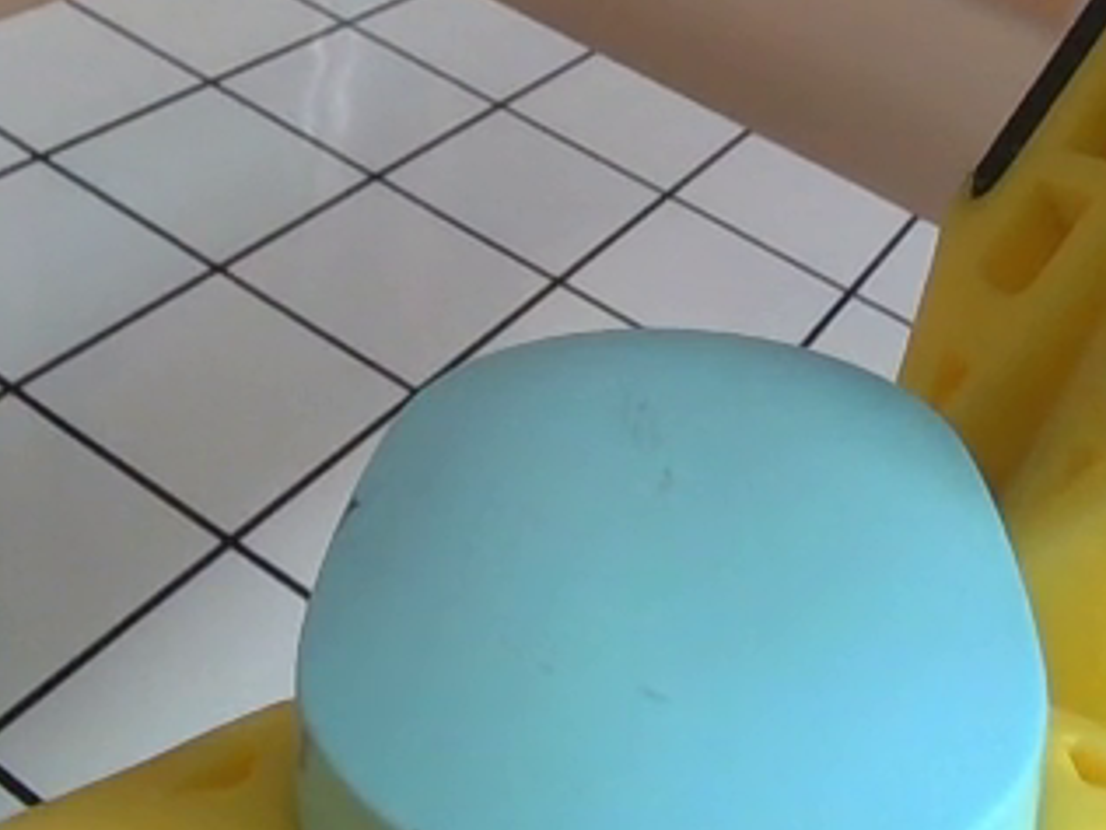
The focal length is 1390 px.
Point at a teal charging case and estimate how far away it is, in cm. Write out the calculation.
Pixel: (677, 681)
Endpoints: (302, 724), (1044, 724)
Apparent size = 1044 - 302 = 742 px
Actual size ~ 3.5 cm
Depth = focal length * actual size / apparent size = 1390 * 3.5 / 742 = 6.6 cm
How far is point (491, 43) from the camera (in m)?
0.752
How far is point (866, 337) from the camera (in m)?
0.618
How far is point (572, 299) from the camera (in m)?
0.589
